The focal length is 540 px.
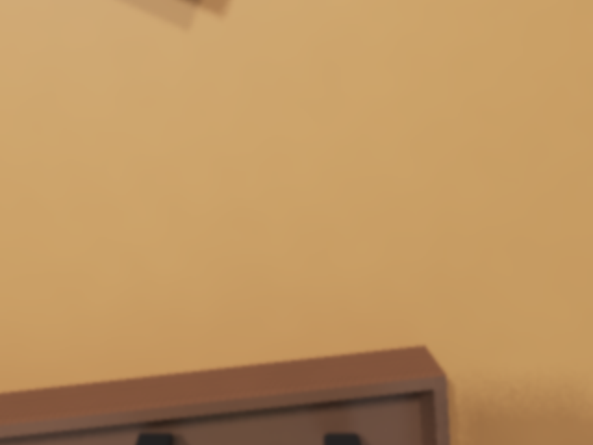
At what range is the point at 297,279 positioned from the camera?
6.13 inches

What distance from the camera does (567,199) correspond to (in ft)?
0.518

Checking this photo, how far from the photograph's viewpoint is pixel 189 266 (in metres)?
0.152

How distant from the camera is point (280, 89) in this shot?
0.470 feet

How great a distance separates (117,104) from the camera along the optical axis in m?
0.140

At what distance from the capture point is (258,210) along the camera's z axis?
15.0 cm
